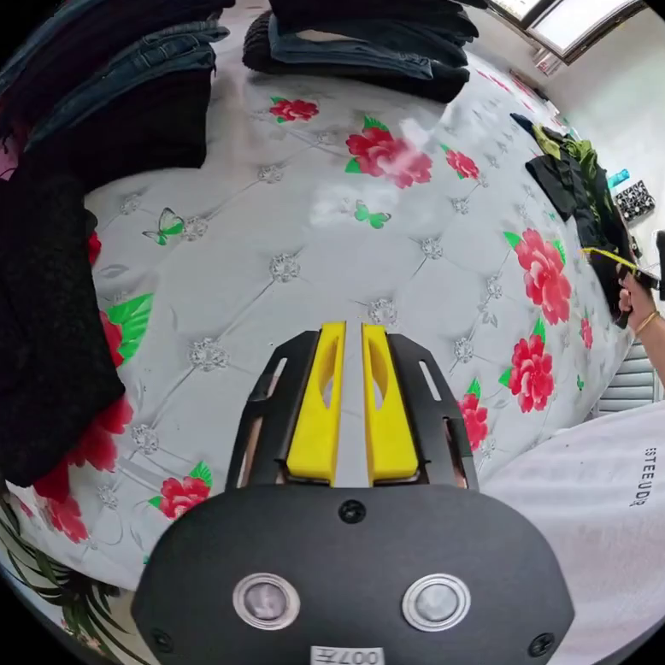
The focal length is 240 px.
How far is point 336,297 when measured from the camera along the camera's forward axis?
30.2cm

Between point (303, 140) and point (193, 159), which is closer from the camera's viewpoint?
point (193, 159)

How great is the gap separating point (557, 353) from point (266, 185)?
648mm

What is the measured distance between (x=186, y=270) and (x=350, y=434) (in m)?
0.288

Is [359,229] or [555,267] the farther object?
[555,267]

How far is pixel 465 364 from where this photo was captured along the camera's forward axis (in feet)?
1.065

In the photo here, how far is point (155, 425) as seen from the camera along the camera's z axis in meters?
0.236

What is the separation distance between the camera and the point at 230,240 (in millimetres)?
288

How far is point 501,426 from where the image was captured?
322 millimetres

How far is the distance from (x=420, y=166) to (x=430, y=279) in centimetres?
24.5

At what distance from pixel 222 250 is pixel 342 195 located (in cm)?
19.0

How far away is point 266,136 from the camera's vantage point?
1.064 feet

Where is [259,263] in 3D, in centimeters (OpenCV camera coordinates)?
(-9.3, -8.5, 29.1)

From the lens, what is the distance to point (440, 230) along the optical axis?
13.93 inches

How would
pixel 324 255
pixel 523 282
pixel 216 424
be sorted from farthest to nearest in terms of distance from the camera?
pixel 523 282, pixel 324 255, pixel 216 424

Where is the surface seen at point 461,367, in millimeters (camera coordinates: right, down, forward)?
(189, 54, 322)

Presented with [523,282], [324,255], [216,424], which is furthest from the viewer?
[523,282]

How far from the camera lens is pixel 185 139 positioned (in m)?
0.261

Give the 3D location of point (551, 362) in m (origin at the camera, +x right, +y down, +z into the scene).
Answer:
(0.454, 0.069, 0.368)

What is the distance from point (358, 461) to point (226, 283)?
0.893 ft

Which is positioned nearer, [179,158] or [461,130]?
[179,158]

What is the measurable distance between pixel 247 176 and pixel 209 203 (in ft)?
0.229

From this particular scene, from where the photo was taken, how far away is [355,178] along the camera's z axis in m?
0.339
